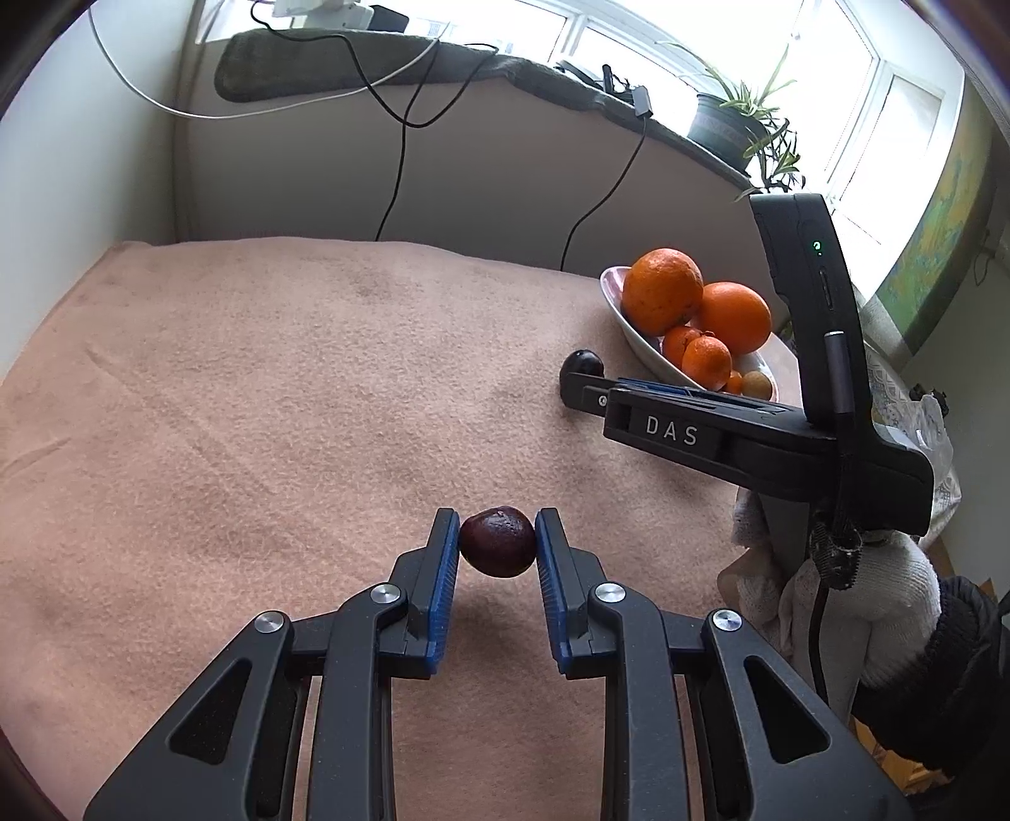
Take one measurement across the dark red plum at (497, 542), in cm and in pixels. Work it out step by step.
Real span: about 2.3 cm
Edges: (486, 509), (510, 578)
Span in pixels = sqrt((510 - 486)^2 + (578 - 509)^2) = 73 px
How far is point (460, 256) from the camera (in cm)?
30.2
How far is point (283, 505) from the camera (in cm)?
12.9
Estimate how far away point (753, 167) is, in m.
0.45
